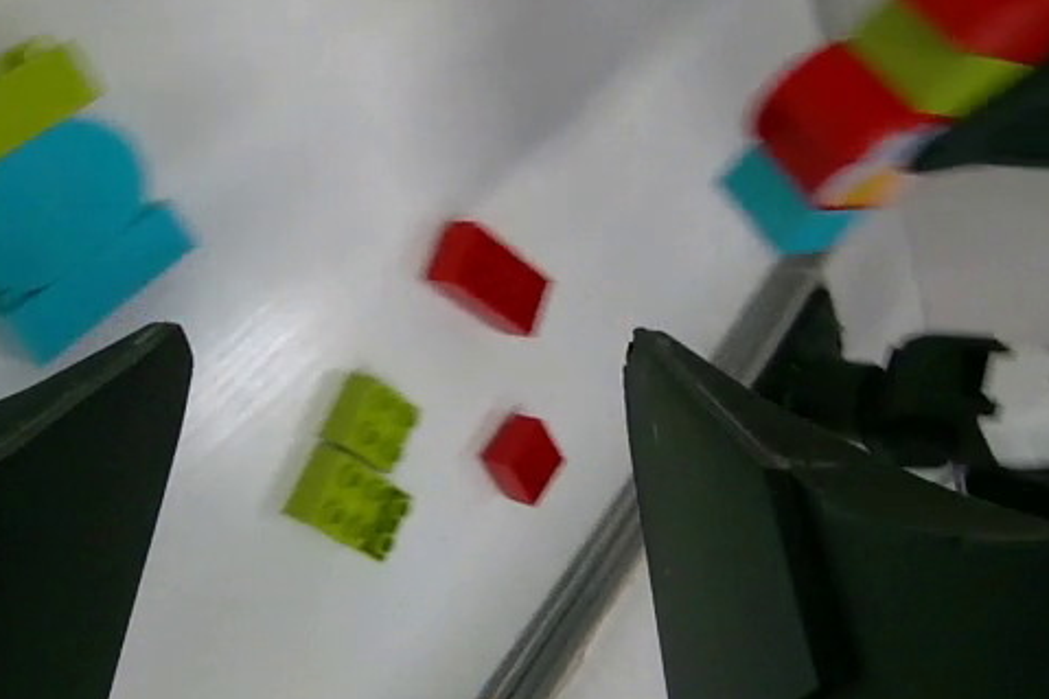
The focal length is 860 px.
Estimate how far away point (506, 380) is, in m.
0.446
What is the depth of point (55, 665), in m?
0.102
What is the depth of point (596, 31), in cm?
49.8
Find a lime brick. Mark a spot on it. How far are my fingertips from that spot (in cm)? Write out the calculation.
Where the fingertips would meet: pixel (392, 349), depth ≈ 14.9 cm
Lime brick: pixel (940, 79), depth ≈ 21.9 cm
Ahead = object depth - fingertip depth = 21.9 - 14.9 = 7.0 cm
Right of the fingertips ≈ 13.8 cm
Down from the fingertips ≈ -6.1 cm
Distance = √(ahead² + right² + down²) = √(7.0² + 13.8² + (-6.1)²) = 16.6 cm
